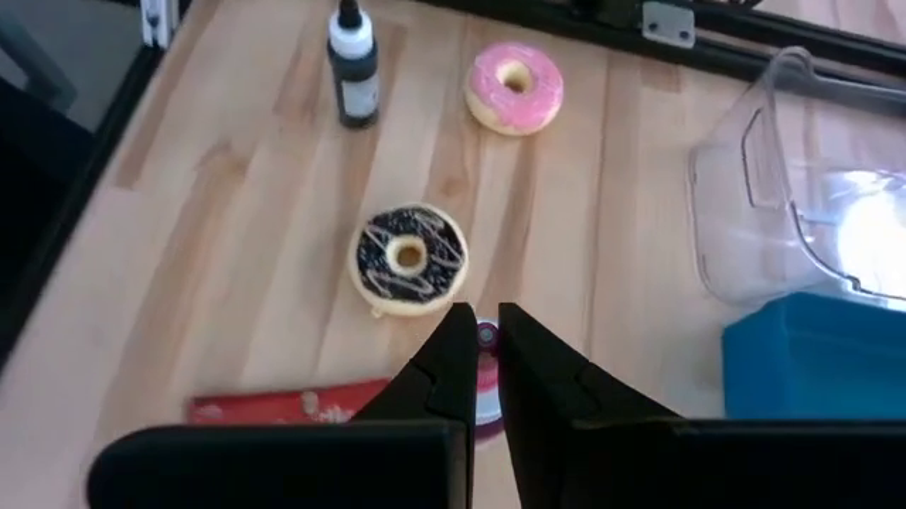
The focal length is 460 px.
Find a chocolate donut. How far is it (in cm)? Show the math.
Location: (411, 252)
Edges: (351, 255), (466, 255)
Span in pixels = 466 - 351 = 115 px
True span: about 7.8 cm
Depth = focal length * true span / span in pixels = 460 * 7.8 / 115 = 31.2 cm
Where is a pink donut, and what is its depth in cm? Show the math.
Location: (514, 89)
Edges: (470, 75), (559, 104)
Span in pixels = sqrt((559 - 470)^2 + (104 - 75)^2) = 94 px
True span: about 7.6 cm
Depth = focal length * true span / span in pixels = 460 * 7.6 / 94 = 37.2 cm
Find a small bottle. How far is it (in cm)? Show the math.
Location: (350, 36)
Edges: (332, 64), (377, 63)
Span in pixels = sqrt((377 - 332)^2 + (64 - 63)^2) = 45 px
True span: about 3.0 cm
Depth = focal length * true span / span in pixels = 460 * 3.0 / 45 = 30.7 cm
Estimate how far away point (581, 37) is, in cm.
42.9
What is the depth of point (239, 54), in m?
0.382
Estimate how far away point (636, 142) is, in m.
0.402
